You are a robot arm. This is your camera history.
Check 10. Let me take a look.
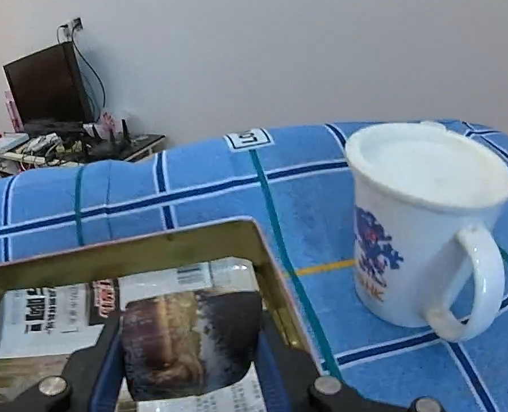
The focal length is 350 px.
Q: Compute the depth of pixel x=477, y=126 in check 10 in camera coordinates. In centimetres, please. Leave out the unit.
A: 31
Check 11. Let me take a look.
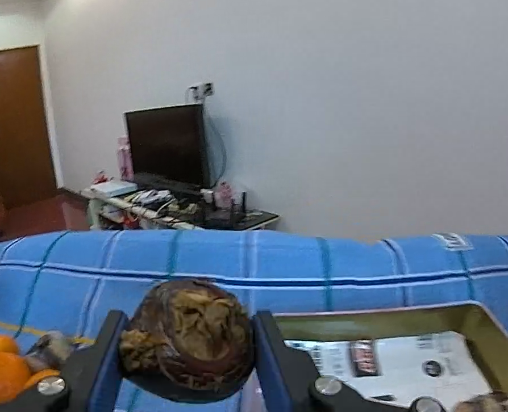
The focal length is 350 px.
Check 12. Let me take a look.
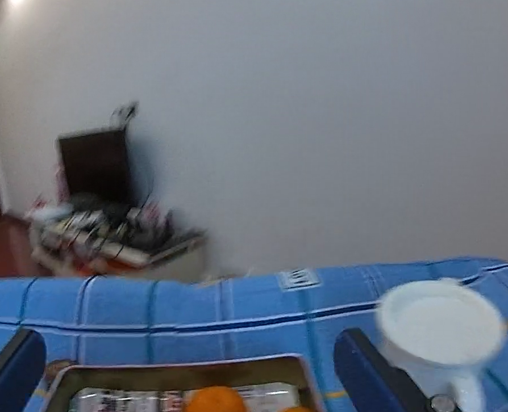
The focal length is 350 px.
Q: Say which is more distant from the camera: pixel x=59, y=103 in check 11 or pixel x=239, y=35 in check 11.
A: pixel x=59, y=103 in check 11
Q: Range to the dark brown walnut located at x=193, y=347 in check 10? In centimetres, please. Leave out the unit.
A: 10
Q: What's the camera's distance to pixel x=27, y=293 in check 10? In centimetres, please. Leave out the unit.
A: 21
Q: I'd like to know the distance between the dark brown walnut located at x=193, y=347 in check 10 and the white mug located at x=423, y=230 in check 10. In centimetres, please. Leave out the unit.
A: 12
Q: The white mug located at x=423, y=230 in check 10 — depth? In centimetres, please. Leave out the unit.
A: 15
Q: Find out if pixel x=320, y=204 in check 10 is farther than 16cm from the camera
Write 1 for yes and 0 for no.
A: 1
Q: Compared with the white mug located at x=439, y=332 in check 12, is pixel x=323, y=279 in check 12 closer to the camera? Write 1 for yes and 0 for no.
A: 0
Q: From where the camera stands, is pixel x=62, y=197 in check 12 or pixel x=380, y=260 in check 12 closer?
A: pixel x=380, y=260 in check 12
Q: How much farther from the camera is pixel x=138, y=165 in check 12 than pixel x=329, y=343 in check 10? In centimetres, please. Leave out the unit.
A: 164
